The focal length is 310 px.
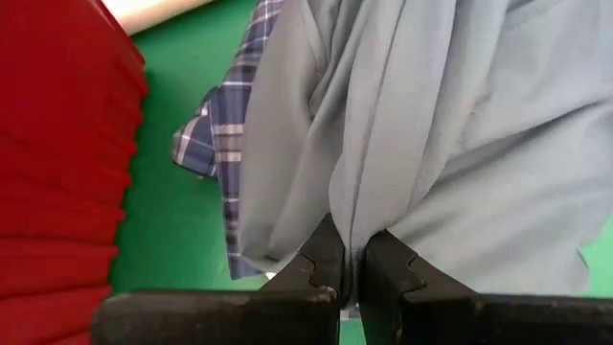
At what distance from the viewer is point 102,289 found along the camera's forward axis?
0.25 m

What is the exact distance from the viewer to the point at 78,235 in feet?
0.71

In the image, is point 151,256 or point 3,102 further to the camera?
point 151,256

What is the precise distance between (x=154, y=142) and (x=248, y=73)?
0.508 feet

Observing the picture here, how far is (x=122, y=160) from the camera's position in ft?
0.89

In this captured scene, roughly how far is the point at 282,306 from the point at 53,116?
0.23 m

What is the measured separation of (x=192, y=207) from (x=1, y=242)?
13.7 cm

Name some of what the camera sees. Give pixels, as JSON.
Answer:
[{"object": "blue-white plaid shirt", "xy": [225, 144]}]

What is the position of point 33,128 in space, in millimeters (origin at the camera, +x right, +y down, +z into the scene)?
(-158, -27, 175)

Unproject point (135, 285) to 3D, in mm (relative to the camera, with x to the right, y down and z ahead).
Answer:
(-151, 95, 268)

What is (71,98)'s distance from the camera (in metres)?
0.20

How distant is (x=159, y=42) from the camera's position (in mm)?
336

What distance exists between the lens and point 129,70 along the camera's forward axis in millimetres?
277

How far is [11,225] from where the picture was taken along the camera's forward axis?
164 mm

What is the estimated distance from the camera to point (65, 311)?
0.21m

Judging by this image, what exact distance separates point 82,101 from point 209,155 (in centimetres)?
9.4

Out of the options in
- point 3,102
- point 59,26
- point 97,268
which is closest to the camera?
point 3,102

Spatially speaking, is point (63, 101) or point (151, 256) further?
point (151, 256)
